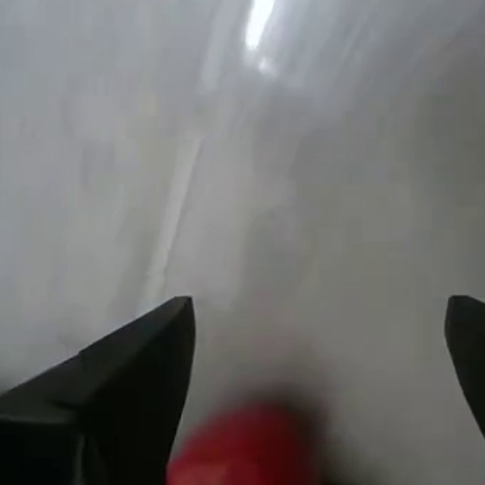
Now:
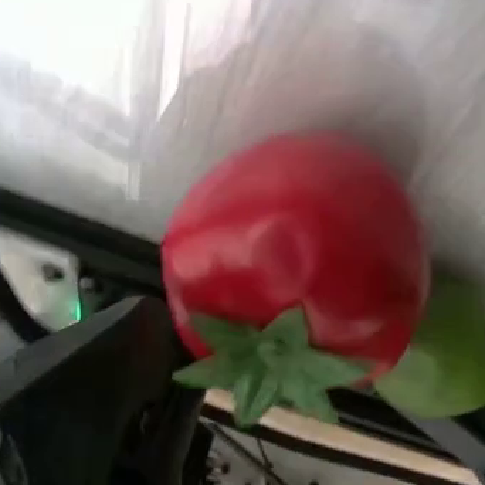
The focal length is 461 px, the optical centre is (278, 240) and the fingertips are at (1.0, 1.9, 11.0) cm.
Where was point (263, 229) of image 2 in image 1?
[225, 465]
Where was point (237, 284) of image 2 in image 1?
out of view
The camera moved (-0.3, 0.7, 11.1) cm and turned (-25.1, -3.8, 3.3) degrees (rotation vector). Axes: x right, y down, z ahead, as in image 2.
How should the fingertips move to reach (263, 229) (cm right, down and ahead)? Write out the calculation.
Match in image 1: (225, 465)
Lens distortion: small, but there's too little parallax to triangulate reliably
Depth by eye ≈ 9.2 cm
Right of the camera = (x - centre x) · depth / focal length = (263 - 278) · 9.2 / 461 = -0.3 cm
Down from the camera = (y - centre y) · depth / focal length = (229 - 240) · 9.2 / 461 = -0.2 cm
Offset = (right, down, depth) - fingertips = (-0.3, -0.2, 9.2) - (1.0, 1.9, 11.0) = (-1.3, -2.1, -1.8) cm
Between the fingers? no
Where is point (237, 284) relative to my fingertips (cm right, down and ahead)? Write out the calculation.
Match in image 1: out of view, so can't triangulate
Depth by eye ≈ 9.3 cm
Right of the camera = (x - centre x) · depth / focal length = (237 - 278) · 9.3 / 461 = -0.8 cm
Down from the camera = (y - centre y) · depth / focal length = (284 - 240) · 9.3 / 461 = 0.9 cm
Offset = (right, down, depth) - fingertips = (-0.8, 0.9, 9.3) - (1.0, 1.9, 11.0) = (-1.8, -1.0, -1.7) cm
Between the fingers? maybe
